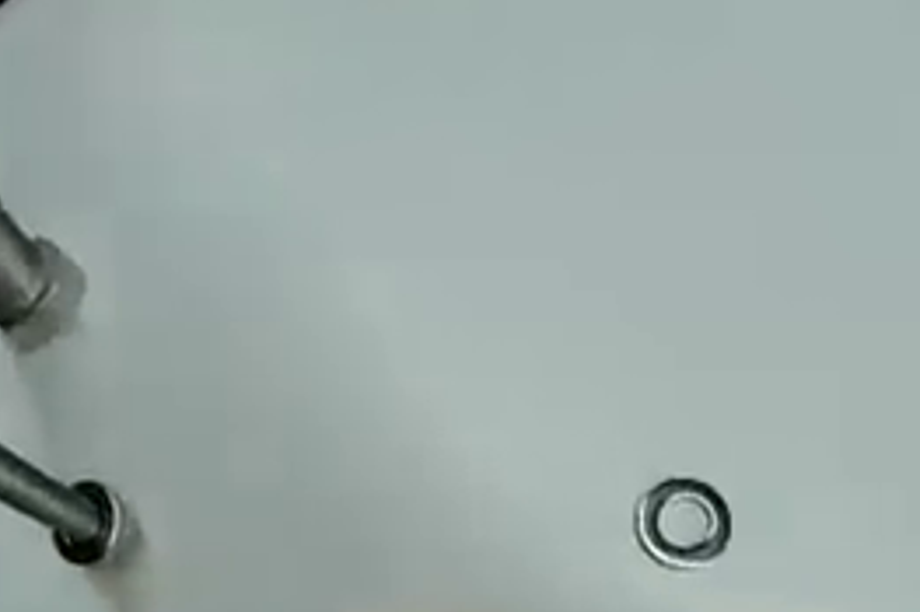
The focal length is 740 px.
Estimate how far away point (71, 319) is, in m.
0.17
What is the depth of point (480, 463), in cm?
15.1
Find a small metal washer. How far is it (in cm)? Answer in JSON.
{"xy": [673, 494], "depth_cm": 14.6}
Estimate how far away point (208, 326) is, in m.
0.17
